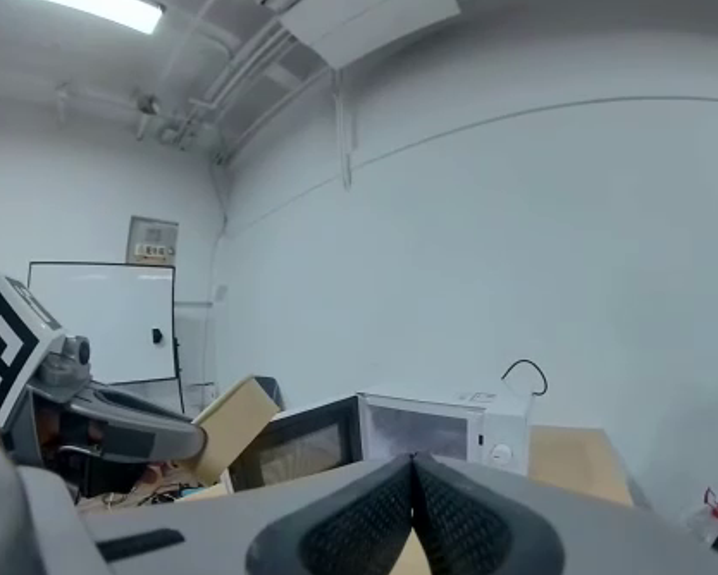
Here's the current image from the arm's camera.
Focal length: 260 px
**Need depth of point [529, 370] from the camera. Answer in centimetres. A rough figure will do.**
80 cm

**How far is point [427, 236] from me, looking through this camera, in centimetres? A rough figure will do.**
115 cm

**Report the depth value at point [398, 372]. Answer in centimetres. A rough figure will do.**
116 cm

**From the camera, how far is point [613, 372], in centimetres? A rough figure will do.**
60 cm

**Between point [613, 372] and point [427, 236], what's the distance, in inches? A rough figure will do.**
37 in

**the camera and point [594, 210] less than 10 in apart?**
No

